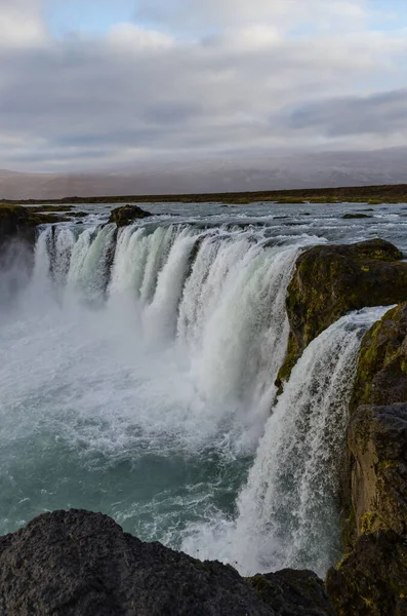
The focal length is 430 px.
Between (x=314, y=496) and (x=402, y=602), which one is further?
(x=314, y=496)

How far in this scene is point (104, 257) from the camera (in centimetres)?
2778

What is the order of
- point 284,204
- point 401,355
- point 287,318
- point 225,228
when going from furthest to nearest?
point 284,204, point 225,228, point 287,318, point 401,355

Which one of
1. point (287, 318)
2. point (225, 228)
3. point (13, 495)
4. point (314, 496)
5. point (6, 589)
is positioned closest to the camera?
point (6, 589)

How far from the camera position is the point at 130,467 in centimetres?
1222

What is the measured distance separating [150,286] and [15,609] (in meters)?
20.5

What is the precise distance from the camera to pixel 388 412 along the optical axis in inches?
214

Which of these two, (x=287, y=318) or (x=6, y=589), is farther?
(x=287, y=318)

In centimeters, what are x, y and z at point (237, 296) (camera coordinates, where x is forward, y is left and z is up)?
(1542, -120, 42)

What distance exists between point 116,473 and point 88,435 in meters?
2.29

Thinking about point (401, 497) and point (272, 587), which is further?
point (401, 497)

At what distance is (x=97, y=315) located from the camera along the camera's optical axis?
1041 inches

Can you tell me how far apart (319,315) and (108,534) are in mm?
8799

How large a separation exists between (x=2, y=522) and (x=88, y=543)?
825 cm

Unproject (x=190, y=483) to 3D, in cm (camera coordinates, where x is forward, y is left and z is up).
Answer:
(1155, 36, -466)

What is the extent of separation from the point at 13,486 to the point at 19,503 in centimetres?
80

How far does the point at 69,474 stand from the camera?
473 inches

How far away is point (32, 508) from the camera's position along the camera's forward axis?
1076 centimetres

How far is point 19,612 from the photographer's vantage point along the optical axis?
322 centimetres

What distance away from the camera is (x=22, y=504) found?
1093 cm

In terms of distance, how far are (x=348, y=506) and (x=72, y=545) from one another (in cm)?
612

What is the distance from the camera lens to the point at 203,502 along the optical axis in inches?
425

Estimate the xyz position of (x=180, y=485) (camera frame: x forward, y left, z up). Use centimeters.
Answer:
(1150, 60, -469)
